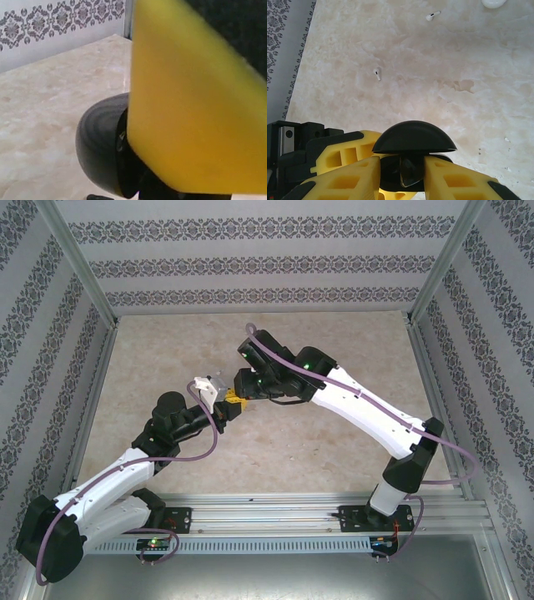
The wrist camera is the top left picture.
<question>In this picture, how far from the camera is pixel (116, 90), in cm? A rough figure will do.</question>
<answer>65 centimetres.</answer>
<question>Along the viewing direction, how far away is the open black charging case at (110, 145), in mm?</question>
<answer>70 millimetres.</answer>
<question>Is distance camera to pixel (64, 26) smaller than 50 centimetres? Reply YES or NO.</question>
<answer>NO.</answer>
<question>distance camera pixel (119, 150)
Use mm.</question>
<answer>70 millimetres.</answer>
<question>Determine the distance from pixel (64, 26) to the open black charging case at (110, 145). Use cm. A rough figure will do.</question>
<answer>74 centimetres.</answer>
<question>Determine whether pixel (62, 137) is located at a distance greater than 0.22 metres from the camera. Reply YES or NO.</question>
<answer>YES.</answer>
